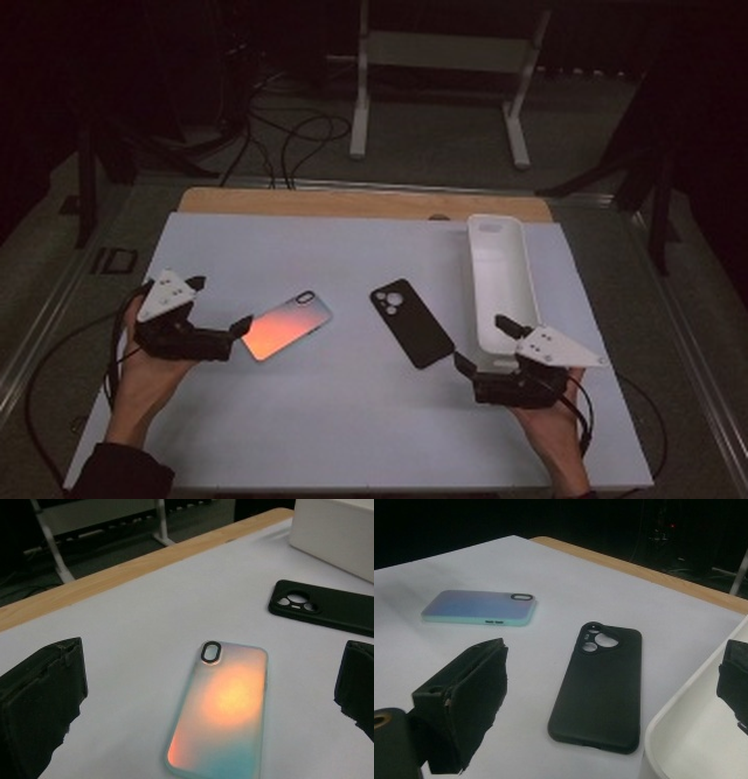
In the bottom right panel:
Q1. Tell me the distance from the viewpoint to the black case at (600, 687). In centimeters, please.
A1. 24.7 centimeters

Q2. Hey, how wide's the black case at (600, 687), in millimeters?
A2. 75 millimeters

